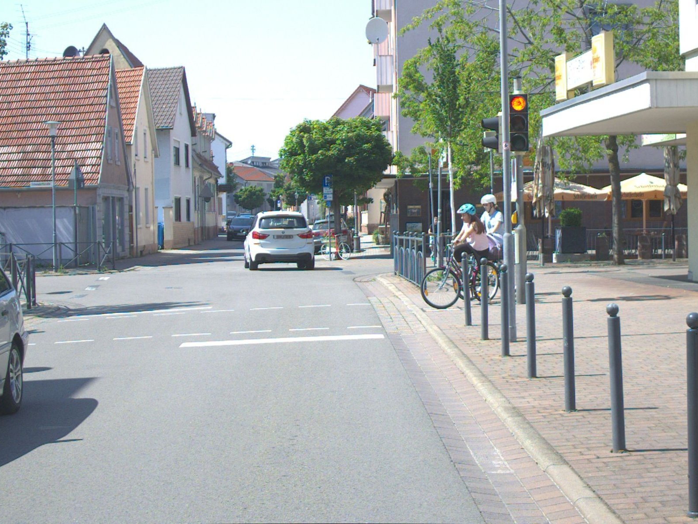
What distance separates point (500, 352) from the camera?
15254 millimetres

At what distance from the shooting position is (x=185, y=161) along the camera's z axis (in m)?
72.6

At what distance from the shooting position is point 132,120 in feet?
188

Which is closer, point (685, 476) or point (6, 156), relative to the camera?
point (685, 476)

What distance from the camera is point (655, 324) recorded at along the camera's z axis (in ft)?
56.8

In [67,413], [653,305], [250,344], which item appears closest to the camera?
[67,413]

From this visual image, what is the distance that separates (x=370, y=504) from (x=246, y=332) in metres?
11.0

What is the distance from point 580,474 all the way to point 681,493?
0.79 meters

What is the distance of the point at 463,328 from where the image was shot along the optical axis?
18.2m

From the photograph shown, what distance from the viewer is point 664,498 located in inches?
310

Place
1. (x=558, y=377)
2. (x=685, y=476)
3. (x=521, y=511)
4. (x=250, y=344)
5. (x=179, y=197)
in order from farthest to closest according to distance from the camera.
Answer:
(x=179, y=197), (x=250, y=344), (x=558, y=377), (x=685, y=476), (x=521, y=511)

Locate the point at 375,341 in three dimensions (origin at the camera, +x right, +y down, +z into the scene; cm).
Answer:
(31, 91, 1725)

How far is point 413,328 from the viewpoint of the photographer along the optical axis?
62.2ft

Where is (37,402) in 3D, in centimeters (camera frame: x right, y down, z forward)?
(-267, 119, 1277)

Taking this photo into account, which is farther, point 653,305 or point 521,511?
point 653,305

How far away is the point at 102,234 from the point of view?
51.2 metres

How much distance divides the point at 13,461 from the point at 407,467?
251 cm

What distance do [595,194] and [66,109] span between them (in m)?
19.9

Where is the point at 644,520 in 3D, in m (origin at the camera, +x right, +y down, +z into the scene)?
(1.45, 1.26, 7.36)

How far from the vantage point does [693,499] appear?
7.86 meters

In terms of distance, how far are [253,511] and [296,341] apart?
9643 millimetres

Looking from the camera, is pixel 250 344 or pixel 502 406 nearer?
pixel 502 406

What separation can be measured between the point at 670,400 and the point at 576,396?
87cm
